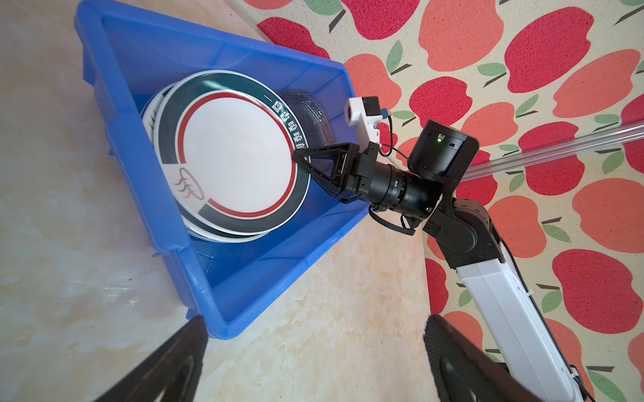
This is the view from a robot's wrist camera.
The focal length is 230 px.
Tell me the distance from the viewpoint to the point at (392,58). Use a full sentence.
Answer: From where the picture was taken, the point at (392,58) is about 487 millimetres away.
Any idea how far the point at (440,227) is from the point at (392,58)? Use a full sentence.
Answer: The straight-line distance between the point at (440,227) and the point at (392,58) is 378 millimetres.
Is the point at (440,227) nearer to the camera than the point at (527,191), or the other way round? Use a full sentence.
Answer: Comparing how far the point at (527,191) and the point at (440,227) are from the camera, the nearer is the point at (440,227).
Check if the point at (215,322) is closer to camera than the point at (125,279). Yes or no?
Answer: yes
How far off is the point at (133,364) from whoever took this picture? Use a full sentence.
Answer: The point at (133,364) lies at roughly 198 millimetres from the camera.
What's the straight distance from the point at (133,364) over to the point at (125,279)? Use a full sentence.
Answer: From the point at (133,364) to the point at (125,279) it is 69 millimetres.
